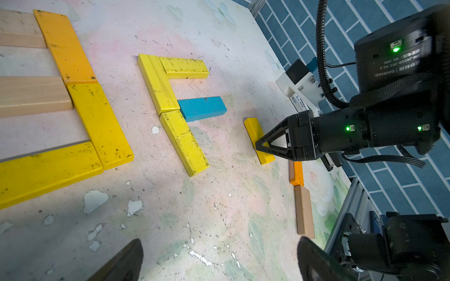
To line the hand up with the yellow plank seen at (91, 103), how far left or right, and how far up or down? Left 13.5 cm, up 5.4 cm
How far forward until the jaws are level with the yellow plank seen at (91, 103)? About 10.7 cm
